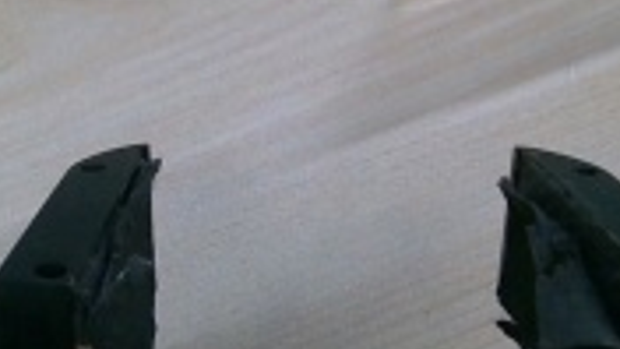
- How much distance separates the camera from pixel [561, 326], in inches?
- 3.3 inches from the camera.
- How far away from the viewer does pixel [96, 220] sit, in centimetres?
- Its depth is about 8.0 centimetres.
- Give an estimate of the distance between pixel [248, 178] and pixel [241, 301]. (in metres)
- Straight line: 0.025 metres.
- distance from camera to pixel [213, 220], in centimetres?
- Approximately 14.3 centimetres.
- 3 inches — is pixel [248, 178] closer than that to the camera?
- No.
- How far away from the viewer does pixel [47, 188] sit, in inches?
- Close to 5.6 inches.
